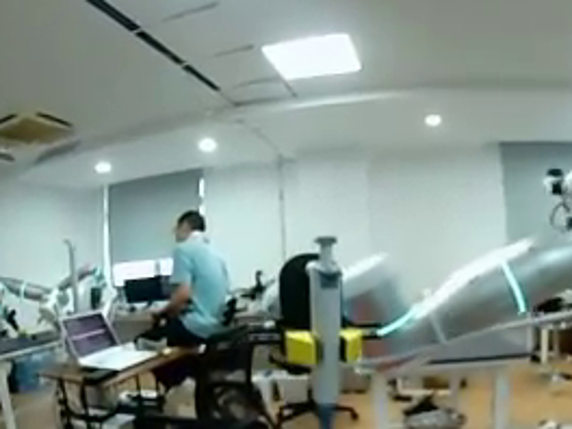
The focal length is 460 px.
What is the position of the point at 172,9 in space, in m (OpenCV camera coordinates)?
(-0.676, -1.199, 2.427)

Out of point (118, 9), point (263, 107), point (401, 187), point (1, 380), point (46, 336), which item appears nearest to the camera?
point (118, 9)

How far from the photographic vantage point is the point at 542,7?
7.476ft

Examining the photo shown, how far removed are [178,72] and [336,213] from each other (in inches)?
103.31

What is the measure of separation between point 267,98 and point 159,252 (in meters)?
3.069

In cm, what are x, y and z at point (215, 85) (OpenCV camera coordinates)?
(-58.2, -105.3, 361.0)

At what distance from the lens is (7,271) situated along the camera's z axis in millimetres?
4690

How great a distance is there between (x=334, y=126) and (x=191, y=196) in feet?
7.913

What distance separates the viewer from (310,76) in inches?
140.13

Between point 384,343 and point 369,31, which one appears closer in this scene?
point 384,343

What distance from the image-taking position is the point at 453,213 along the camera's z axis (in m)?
4.981

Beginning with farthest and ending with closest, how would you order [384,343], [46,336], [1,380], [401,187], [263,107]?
[401,187]
[263,107]
[46,336]
[1,380]
[384,343]

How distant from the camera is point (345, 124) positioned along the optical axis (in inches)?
176.38

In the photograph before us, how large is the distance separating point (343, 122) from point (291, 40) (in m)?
1.605

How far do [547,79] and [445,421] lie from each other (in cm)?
290.6

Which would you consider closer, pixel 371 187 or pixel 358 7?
pixel 358 7

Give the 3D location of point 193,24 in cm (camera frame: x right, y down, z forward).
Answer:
(-58.3, -117.5, 262.6)

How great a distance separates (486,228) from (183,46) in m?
3.775

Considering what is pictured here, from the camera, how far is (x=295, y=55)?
305.4cm

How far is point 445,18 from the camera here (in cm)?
258.3

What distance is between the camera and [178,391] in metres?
2.610

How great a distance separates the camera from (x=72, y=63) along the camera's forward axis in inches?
111.81

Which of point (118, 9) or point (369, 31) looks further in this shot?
point (369, 31)
